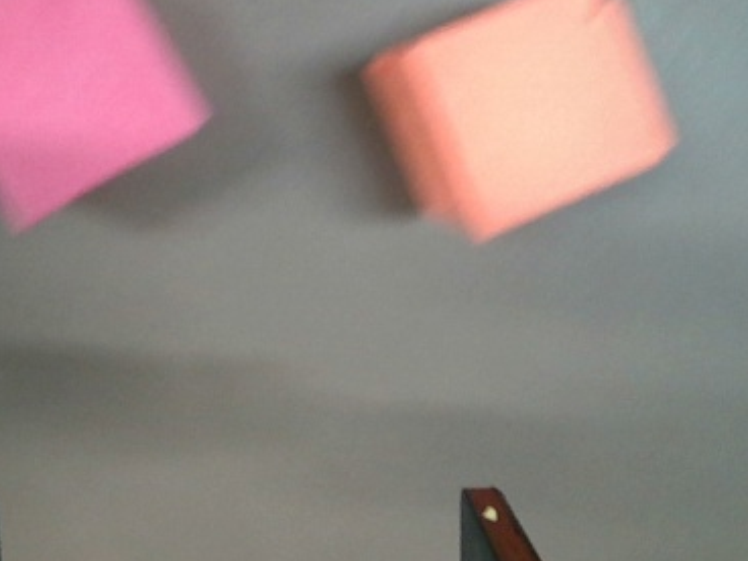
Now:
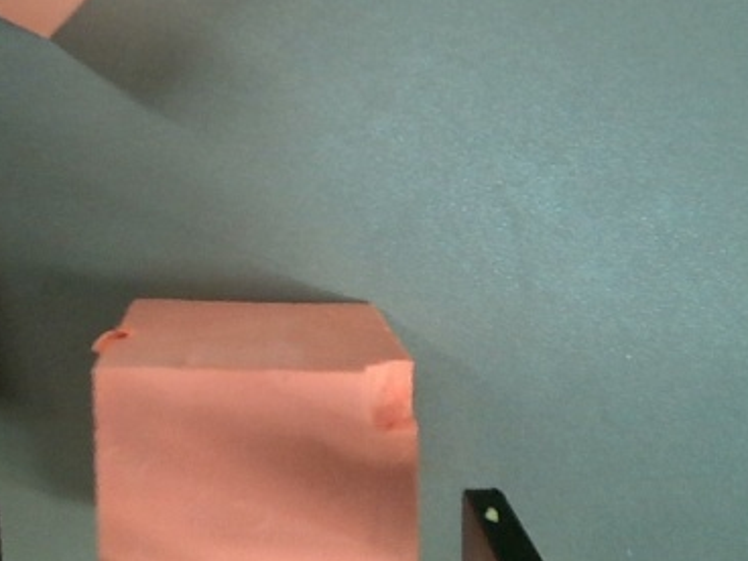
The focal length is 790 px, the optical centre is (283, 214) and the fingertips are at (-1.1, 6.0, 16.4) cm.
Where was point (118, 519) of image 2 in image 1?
[467, 123]
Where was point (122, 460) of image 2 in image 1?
[457, 88]
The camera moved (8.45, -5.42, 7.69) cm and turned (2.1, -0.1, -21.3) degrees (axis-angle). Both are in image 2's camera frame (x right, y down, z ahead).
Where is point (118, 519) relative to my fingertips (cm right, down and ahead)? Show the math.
Same point in image 1: (467, 123)
Lens distortion: small
With the camera's turn undone = (467, 123) rotated by (-2.1, 0.1, 21.3) degrees = (483, 225)
Shift in x = 483 - 118 = 365 px
Pixels from centre = 483 - 283 = 200 px
Depth = (focal length * move right - pixels from centre * move ahead) / shift = (790 * 8.45 - 200 * 7.69) / 365 = (6675.5 - 1538) / 365 = 5137.5 / 365 = 14.1 cm
Right of the camera = (x - centre x) * depth / focal length = (118 - 283) * 14.1 / 790 = -2.9 cm
Down from the camera = (y - centre y) * depth / focal length = (519 - 214) * 14.1 / 790 = 5.4 cm
From the fingertips = (right, down, depth) - fingertips = (-2.9, 5.4, 14.1) - (-1.1, 6.0, 16.4) = (-1.8, -0.6, -2.3) cm
Is that point where the fingertips would close? yes
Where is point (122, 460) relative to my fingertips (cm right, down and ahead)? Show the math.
Same point in image 1: (457, 88)
Lens distortion: small
With the camera's turn undone = (457, 88) rotated by (-2.1, 0.1, 21.3) degrees = (486, 188)
Shift in x = 486 - 122 = 364 px
Pixels from centre = 486 - 283 = 203 px
Depth = (focal length * move right - pixels from centre * move ahead) / shift = (790 * 8.45 - 203 * 7.69) / 364 = (6675.5 - 1561.07) / 364 = 5114.43 / 364 = 14.1 cm
Right of the camera = (x - centre x) * depth / focal length = (122 - 283) * 14.1 / 790 = -2.9 cm
Down from the camera = (y - centre y) * depth / focal length = (460 - 214) * 14.1 / 790 = 4.4 cm
From the fingertips = (right, down, depth) - fingertips = (-2.9, 4.4, 14.1) - (-1.1, 6.0, 16.4) = (-1.8, -1.6, -2.3) cm
Is that point where the fingertips would close? no
